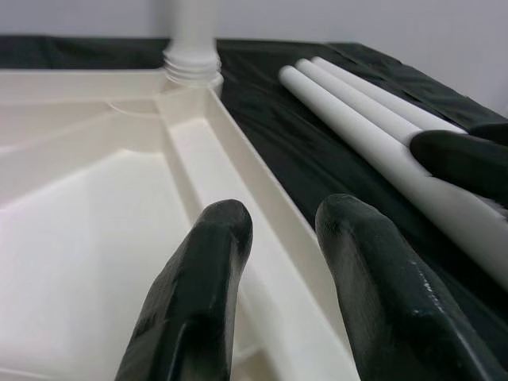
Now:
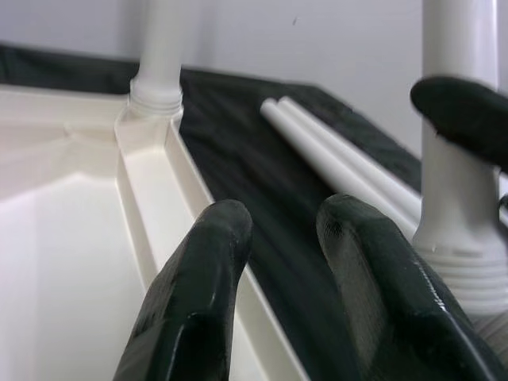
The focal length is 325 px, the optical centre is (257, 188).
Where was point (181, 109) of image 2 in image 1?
[219, 74]
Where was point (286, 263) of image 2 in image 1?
hidden
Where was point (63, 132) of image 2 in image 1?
[104, 108]
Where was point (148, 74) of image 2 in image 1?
[182, 39]
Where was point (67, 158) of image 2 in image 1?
[112, 133]
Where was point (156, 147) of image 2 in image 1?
[199, 115]
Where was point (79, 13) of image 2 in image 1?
out of view
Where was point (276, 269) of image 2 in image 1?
hidden
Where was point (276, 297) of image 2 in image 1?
hidden
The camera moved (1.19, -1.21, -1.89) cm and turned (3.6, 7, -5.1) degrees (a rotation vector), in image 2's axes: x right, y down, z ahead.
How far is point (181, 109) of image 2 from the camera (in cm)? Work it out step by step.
In image 1: (219, 74)
Lens distortion: small
Without the rotation = (219, 74) rotated by (-3.6, -7, 5.1) degrees = (189, 90)
Parallax in y = 90 - 109 = -19 px
Pixels from centre = 90 - 188 = -98 px
Depth = (focal length * move down - pixels from centre * move ahead) / parallax = (325 * (-1.21) - (-98) * (-1.89)) / (-19) = (-393.25 - 185.22) / (-19) = -578.47 / (-19) = 30.4 cm
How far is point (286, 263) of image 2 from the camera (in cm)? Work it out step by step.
In image 1: hidden, so can't triangulate
Depth: about 22.7 cm
